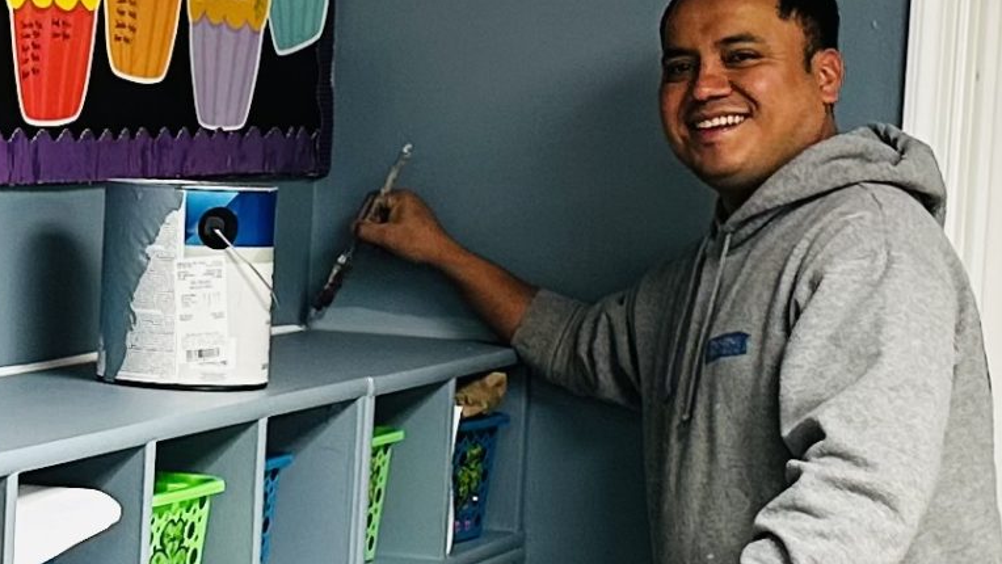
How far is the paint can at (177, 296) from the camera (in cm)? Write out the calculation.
Edges: (188, 182), (188, 387)
True size ≈ 18.7 cm
Apparent size = 387 − 182 = 205 px
Focal length ≈ 2790 px
Depth = focal length × true size ÷ apparent size = 2790 × 18.7 ÷ 205 = 254.5 cm
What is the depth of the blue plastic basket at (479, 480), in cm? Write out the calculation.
Edges: (485, 414), (455, 548)
True size ≈ 15.3 cm
Apparent size = √((485 − 455)² + (548 − 414)²) = 137 px
Depth = focal length × true size ÷ apparent size = 2790 × 15.3 ÷ 137 = 311.6 cm
